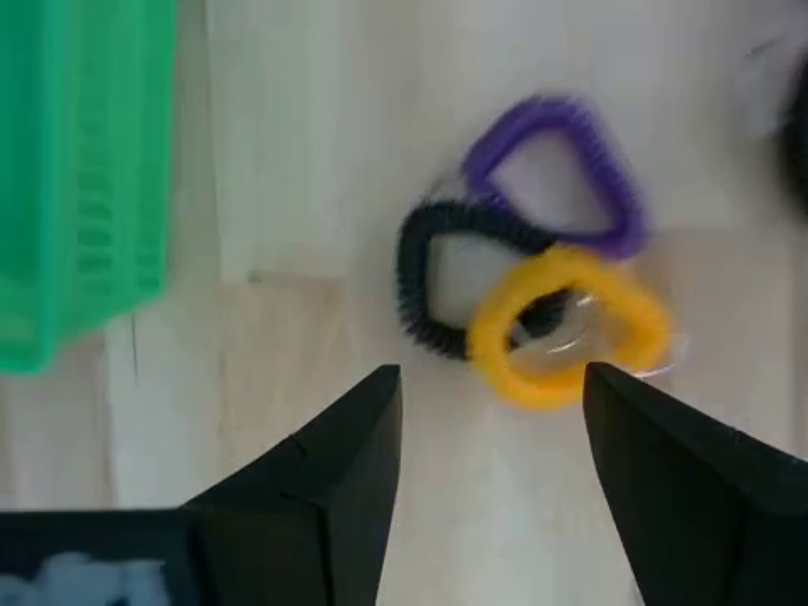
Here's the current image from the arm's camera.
Prompt: With y growing downward, would a filter keeping objects whose y is smaller than the y of the orange keychain at (564, 329) keep the purple keychain at (556, 169)?
Response: yes

Prompt: If you packed items into a bag while scanning the picture left to right, would the black keychain at (419, 276) go in after the purple keychain at (556, 169)?
Response: no

Prompt: If the goal is to get the purple keychain at (556, 169) farther from the photo's vertical midline, should I tap its left or right side?
Response: left

